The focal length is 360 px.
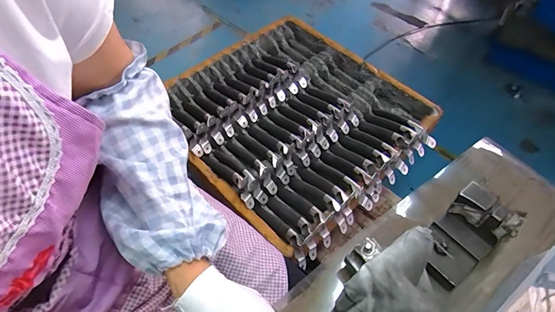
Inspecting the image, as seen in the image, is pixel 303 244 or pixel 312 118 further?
pixel 312 118

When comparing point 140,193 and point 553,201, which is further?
point 553,201

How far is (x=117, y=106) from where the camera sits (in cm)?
35.2

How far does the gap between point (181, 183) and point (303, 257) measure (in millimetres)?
344

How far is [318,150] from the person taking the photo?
32.12 inches

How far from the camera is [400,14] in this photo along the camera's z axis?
2.147m

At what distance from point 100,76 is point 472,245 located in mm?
441

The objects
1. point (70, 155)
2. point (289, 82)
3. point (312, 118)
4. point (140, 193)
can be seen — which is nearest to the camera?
point (70, 155)

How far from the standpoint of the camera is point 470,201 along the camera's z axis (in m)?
0.395

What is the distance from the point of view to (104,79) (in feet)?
1.167

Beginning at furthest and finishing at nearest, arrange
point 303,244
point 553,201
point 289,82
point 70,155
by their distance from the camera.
point 289,82
point 303,244
point 553,201
point 70,155

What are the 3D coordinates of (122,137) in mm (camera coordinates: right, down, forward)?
(-158, -19, 364)

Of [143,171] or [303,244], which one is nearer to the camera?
[143,171]

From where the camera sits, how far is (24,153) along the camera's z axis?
235 millimetres

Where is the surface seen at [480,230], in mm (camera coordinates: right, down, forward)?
(231, 85, 407)

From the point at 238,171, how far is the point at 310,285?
392 millimetres

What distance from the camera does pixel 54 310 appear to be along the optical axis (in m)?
0.335

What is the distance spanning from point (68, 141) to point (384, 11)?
225.8cm

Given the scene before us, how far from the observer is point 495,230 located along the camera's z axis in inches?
15.20

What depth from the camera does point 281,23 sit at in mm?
1077

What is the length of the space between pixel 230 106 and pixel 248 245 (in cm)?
38.8

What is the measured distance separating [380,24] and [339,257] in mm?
1963

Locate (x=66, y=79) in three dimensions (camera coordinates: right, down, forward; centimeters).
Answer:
(-15.7, -5.7, 26.7)
